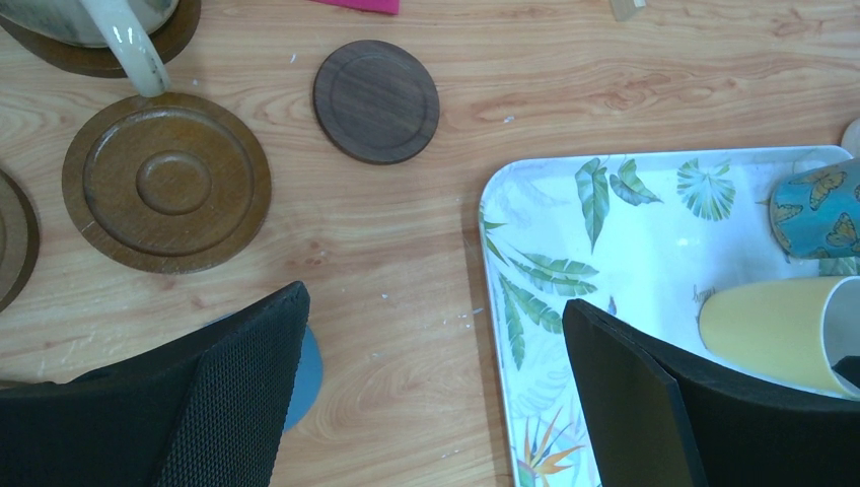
On the horizontal axis of the image, the butterfly cup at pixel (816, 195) is positioned relative to the gripper on the right.
The gripper lines up with the tray at pixel (631, 232) by moving to the right.
The correct sideways move for the gripper to line up with the ringed brown coaster at pixel (165, 169) is to the left.
